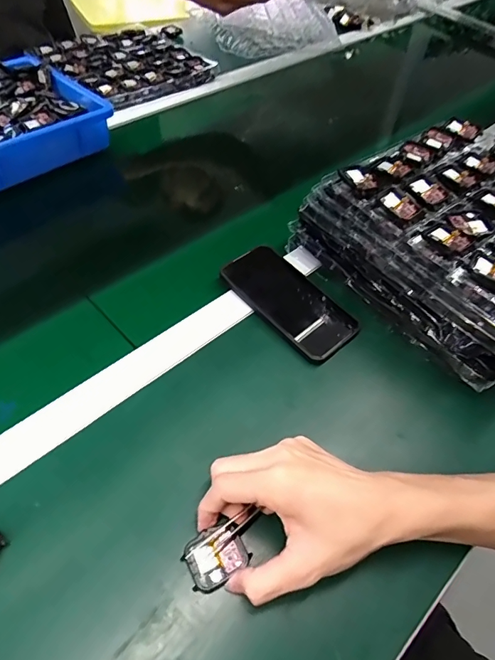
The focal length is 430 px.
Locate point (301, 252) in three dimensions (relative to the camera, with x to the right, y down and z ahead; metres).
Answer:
(0.066, -0.096, 0.535)

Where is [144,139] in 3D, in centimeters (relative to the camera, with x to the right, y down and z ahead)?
(-38.7, -71.1, 162.1)

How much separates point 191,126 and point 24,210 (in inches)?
36.75

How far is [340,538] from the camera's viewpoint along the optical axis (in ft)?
0.983

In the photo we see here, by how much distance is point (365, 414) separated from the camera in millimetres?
436

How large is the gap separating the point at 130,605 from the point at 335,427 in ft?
0.882

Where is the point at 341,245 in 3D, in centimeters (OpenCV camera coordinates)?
(10.3, -9.4, 47.9)

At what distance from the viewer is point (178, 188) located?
4.396ft

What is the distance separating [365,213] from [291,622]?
375 mm

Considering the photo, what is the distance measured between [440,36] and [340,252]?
98.9 cm

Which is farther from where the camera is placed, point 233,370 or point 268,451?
point 233,370

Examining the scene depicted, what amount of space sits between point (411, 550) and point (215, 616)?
0.156 metres

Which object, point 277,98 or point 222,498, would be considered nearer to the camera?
point 222,498

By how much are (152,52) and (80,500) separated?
84.4 cm

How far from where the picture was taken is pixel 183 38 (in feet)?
3.269

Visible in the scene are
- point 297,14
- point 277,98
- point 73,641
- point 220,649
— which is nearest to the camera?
point 220,649

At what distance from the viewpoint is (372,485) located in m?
0.329

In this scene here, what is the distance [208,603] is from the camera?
31.9 centimetres

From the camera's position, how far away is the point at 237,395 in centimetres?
46.5

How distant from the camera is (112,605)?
0.423m

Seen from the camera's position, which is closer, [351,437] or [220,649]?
[220,649]

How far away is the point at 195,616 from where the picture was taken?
31.4 centimetres

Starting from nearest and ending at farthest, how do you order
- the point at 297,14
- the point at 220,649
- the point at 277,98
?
the point at 220,649, the point at 297,14, the point at 277,98
